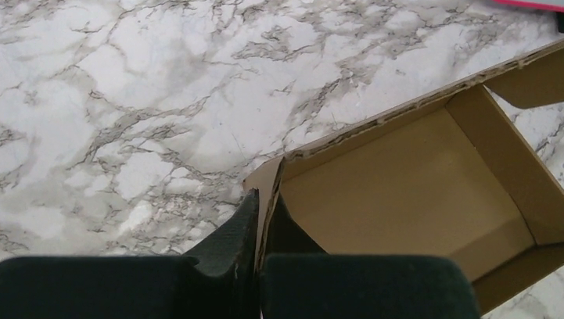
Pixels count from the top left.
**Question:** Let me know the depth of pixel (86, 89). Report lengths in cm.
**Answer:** 34.6 cm

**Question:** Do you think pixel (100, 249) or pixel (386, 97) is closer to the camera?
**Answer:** pixel (100, 249)

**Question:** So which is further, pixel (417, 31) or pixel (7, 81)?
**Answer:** pixel (417, 31)

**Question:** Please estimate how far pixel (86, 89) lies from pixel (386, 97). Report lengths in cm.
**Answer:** 32.6 cm

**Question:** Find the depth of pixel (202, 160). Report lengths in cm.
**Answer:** 35.5 cm

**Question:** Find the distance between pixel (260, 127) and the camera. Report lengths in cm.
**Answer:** 36.7 cm

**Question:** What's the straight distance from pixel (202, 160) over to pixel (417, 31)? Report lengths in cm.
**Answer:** 29.6 cm

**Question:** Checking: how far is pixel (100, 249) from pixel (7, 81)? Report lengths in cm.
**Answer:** 19.4 cm

